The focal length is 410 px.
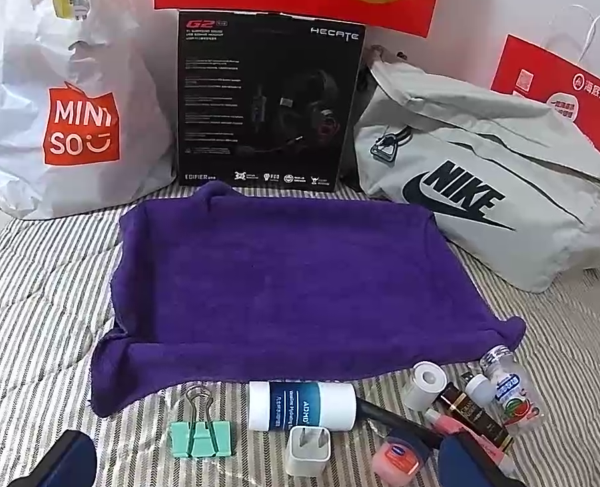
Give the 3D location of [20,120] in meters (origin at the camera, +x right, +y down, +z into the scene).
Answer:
(-0.302, -0.153, 0.364)

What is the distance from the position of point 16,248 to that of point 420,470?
47.6 centimetres

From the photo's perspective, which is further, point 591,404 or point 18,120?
point 18,120

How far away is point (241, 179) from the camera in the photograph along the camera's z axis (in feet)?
1.746

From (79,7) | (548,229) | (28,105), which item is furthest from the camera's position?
(548,229)

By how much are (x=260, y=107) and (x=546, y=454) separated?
0.474 m

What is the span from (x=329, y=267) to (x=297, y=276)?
39 mm

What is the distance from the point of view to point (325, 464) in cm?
23.8

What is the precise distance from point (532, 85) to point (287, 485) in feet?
1.834

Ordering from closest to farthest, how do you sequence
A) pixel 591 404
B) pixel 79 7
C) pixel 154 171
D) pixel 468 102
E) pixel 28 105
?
1. pixel 79 7
2. pixel 591 404
3. pixel 28 105
4. pixel 468 102
5. pixel 154 171

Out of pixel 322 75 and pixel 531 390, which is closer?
pixel 531 390

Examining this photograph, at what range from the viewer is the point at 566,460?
27.0cm

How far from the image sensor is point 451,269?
16.23 inches

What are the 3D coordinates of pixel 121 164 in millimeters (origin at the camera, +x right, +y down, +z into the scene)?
(-197, -95, 424)

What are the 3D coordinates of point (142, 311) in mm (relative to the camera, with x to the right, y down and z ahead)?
(-133, 55, 324)

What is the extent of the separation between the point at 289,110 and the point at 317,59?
73 mm

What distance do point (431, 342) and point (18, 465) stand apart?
33.9 cm

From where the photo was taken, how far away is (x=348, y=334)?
1.156 feet

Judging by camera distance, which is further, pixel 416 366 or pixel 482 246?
pixel 482 246

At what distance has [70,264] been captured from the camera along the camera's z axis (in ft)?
1.268

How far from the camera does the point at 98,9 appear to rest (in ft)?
0.980

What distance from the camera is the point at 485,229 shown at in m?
0.448

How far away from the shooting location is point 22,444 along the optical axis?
0.225 meters
